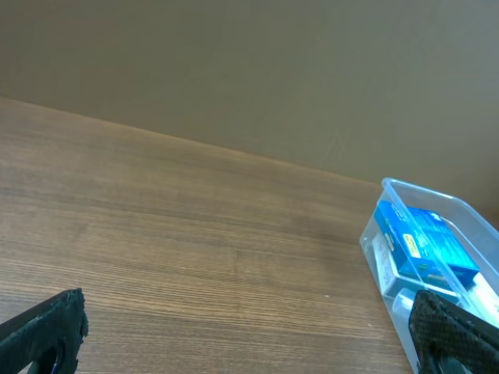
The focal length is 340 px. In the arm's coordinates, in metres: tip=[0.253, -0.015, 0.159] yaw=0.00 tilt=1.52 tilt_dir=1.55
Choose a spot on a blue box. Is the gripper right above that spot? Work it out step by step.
Blue box: pixel (428, 246)
Spot straight below the gripper: below the image
Offset right in the image ≈ 0.232 m
Offset up in the image ≈ 0.221 m
Image right, in the arm's axes = (cos(yaw), sin(yaw)) = (cos(0.00), sin(0.00)) = (1.000, 0.000)
Image up, in the arm's axes = (-sin(yaw), cos(yaw)) = (0.000, 1.000)
Move = offset right × image right + offset up × image up = 0.232 × (1.000, 0.000) + 0.221 × (0.000, 1.000) = (0.232, 0.221) m
Goal = tip + move = (0.253, -0.015) + (0.232, 0.221) = (0.485, 0.206) m
Length of the move = √(0.232² + 0.221²) = 0.320 m
Lined up (within 0.02 m)? 0.320 ≥ 0.02, so no
